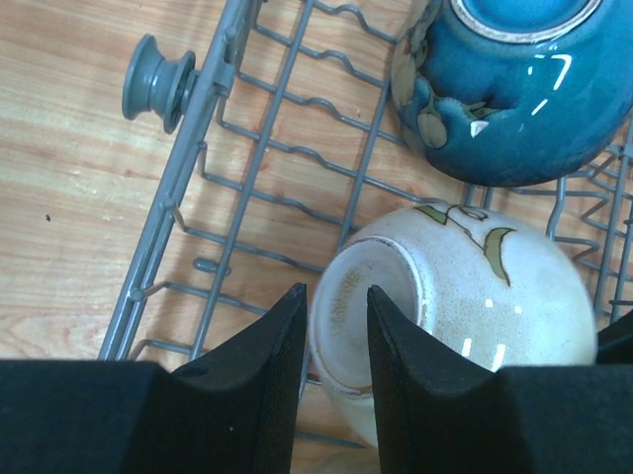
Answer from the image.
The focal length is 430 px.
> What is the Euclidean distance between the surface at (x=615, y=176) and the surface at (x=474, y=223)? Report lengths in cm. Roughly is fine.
~21 cm
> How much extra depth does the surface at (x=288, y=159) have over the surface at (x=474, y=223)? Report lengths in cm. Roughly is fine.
~8 cm
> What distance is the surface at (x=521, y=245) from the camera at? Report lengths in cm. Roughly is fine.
~15 cm
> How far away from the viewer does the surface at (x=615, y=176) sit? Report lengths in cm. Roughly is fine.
~29 cm
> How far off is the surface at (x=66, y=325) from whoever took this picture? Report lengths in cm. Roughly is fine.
~20 cm
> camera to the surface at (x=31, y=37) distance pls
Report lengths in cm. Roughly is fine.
~21 cm
